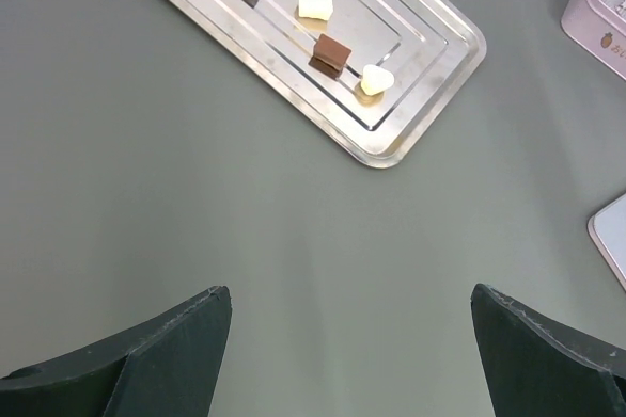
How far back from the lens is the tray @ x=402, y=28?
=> Around 0.485 m.
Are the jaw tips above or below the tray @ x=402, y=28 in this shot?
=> Below.
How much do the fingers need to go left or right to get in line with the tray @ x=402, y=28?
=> Right: 0.059 m.
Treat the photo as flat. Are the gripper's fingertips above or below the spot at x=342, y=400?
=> Above.
